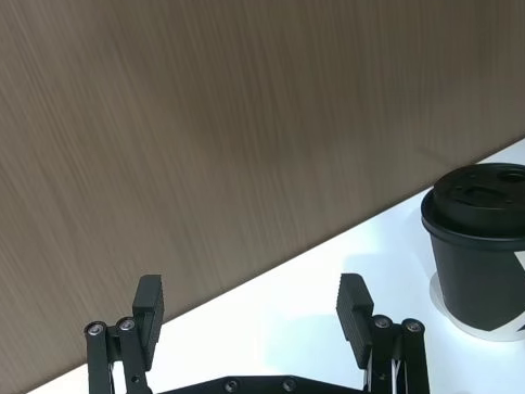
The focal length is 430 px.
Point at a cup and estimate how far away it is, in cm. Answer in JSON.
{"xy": [498, 219], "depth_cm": 25.6}
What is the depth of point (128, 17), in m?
0.33
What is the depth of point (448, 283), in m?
0.30
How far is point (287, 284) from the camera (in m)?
0.43
